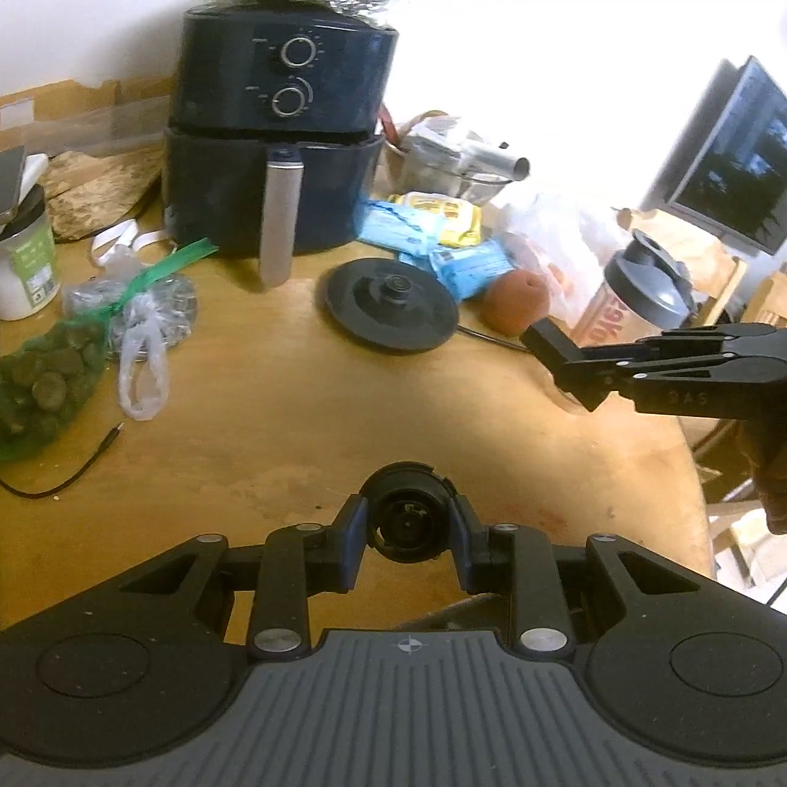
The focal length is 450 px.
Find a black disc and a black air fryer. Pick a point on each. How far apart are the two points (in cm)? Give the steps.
Black disc: at (390, 304), depth ≈ 46.3 cm
Black air fryer: at (273, 140), depth ≈ 39.6 cm
Offset in the image plane ≈ 21.0 cm
Depth offset = 46.3 − 39.6 = 6.7 cm
Distance = √(offset in the image plane² + depth offset²) = √(21.0² + 6.7²) = 22.0 cm
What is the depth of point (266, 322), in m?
0.433
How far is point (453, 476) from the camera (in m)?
0.386
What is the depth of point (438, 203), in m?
0.592
